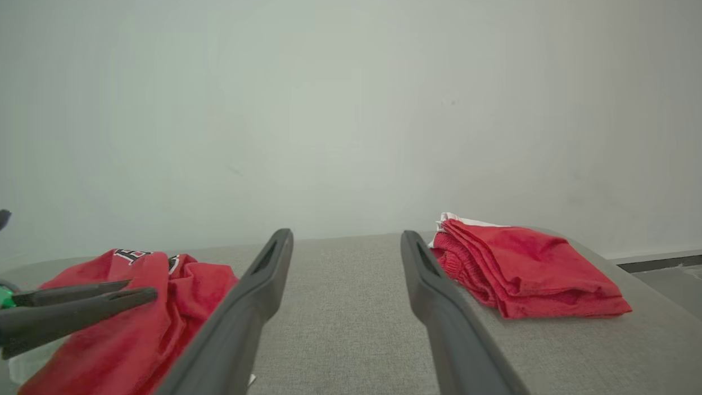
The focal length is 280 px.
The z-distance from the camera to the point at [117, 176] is six hundred seventy-four millimetres.
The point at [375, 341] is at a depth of two hundred forty-six millimetres.
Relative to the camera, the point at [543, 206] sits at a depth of seven hundred twenty-six millimetres.
